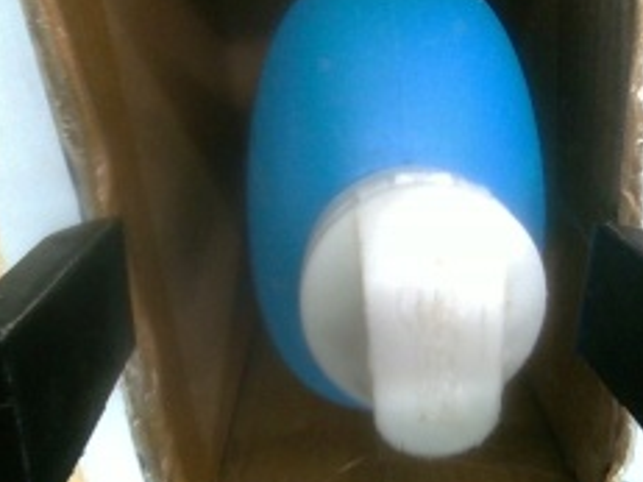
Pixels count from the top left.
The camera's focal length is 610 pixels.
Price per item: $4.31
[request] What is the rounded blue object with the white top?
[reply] It looks like a blue bottle with a white pump-style top.
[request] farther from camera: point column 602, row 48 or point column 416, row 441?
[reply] point column 602, row 48
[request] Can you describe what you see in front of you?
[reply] I'm looking down into an open brown cardboard box with a blue bottle inside, its white top facing me. My black gripper fingers are visible at the left and right edges. The view is a bit blurry, and there is a pale surface outside the box.
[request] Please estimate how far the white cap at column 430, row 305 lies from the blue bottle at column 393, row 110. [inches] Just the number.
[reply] 1.3
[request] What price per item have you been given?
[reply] The price per item is $4.31.
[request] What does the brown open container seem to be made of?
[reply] It seems to be made of cardboard.
